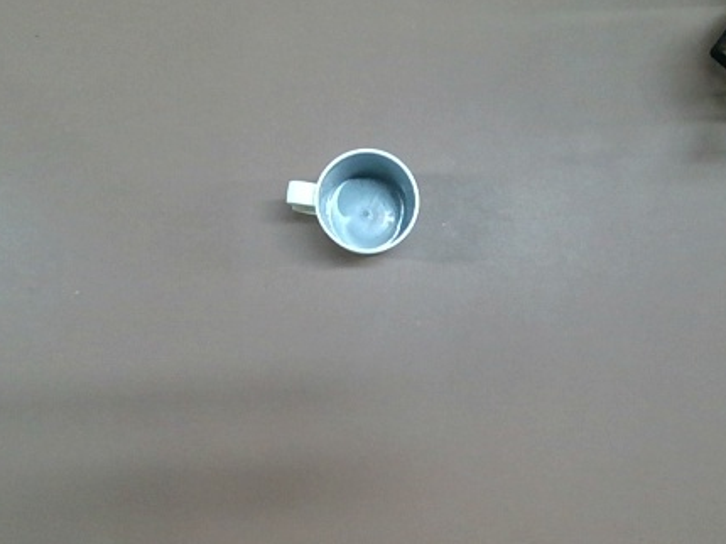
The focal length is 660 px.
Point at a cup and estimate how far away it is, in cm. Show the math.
Pixel: (363, 198)
Edges: (326, 168), (407, 232)
Size in pixels = sqrt((407 - 326)^2 + (232 - 168)^2) = 103 px
Actual size: about 9.1 cm
Depth = focal length * actual size / size in pixels = 660 * 9.1 / 103 = 58.3 cm
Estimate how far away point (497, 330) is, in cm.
62.7
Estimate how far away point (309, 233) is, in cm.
61.5
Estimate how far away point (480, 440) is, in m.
0.64
